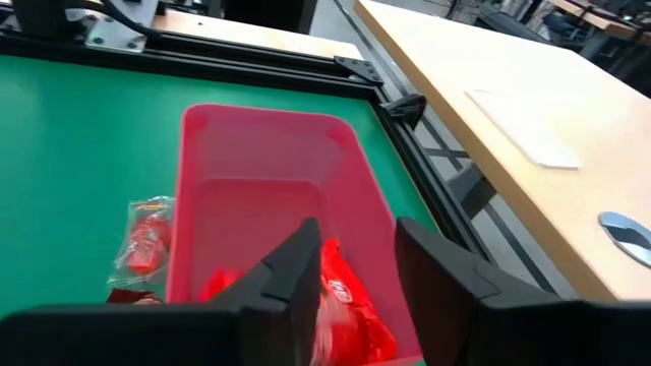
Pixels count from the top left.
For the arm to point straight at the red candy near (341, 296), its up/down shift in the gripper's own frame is 3.3 in down.
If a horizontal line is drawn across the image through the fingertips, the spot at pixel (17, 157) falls above it.
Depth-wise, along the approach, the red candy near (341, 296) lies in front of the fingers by 2.9 in.
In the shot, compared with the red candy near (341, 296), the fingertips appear higher.
